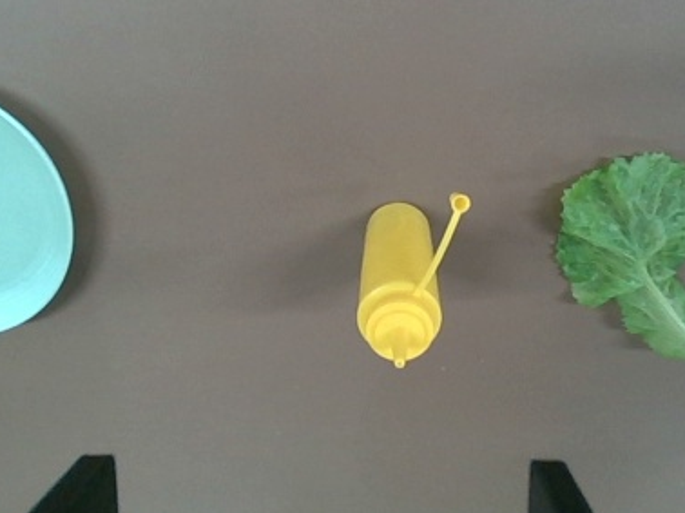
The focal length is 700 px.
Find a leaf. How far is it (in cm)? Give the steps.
Position in the image: (635, 216)
Endpoints: (630, 157), (638, 335)
Size in the image = sqrt((638 - 630)**2 + (335 - 157)**2) = 178 px
Actual size ~ 13.7 cm
Distance from the camera = focal length * actual size / size in the image = 700 * 13.7 / 178 = 53.9 cm
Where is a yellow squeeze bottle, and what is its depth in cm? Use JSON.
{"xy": [397, 316], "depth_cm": 38.0}
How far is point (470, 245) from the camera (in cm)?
52.9
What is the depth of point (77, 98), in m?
0.493
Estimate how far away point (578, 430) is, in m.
0.588
